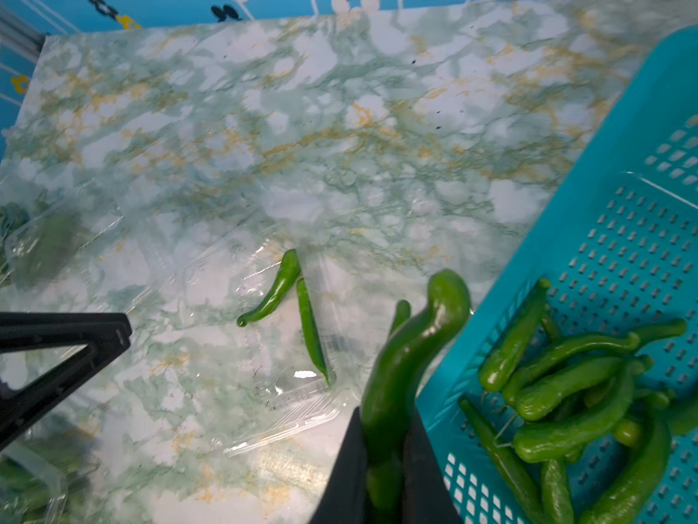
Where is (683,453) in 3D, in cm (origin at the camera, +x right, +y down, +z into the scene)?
(25.5, 13.7, 20.4)

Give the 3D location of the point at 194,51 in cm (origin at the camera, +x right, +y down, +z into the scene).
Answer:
(-21.5, -27.5, 42.5)

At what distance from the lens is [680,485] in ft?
0.657

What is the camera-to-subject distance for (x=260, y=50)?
0.392 m

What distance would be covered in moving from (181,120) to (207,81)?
6.1cm

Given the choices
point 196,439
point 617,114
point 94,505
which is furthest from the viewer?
point 94,505

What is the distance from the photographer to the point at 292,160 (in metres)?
0.348

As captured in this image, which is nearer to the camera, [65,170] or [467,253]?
[467,253]

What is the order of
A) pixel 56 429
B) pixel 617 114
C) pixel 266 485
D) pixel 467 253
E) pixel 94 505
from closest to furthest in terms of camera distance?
pixel 617 114 → pixel 467 253 → pixel 266 485 → pixel 94 505 → pixel 56 429

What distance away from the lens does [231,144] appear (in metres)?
0.378

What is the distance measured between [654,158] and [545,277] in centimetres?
12.3

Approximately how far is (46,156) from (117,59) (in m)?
0.171

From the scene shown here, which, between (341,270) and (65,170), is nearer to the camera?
(341,270)

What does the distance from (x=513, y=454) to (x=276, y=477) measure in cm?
21.6

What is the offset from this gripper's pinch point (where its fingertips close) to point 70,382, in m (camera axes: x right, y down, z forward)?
(-0.155, 0.010, 0.073)

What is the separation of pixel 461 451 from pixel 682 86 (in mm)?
289

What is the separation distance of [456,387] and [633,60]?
13.26 inches

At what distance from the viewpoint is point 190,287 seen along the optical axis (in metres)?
0.358

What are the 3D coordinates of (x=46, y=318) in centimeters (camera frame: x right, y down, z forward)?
(-15.0, 2.6, 16.0)

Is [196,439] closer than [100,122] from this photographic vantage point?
Yes

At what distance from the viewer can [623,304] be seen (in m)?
0.228

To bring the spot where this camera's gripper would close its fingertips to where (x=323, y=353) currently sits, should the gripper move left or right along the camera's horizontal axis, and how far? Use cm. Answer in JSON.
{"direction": "left", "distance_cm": 3.2}

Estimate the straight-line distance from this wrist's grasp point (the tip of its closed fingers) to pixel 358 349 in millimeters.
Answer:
195

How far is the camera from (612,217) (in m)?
0.240

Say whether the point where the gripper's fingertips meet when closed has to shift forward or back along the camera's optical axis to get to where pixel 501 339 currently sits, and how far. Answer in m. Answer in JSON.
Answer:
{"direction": "forward", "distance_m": 0.137}

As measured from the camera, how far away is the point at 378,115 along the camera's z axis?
1.065 feet

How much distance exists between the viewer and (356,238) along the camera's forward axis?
1.011 feet
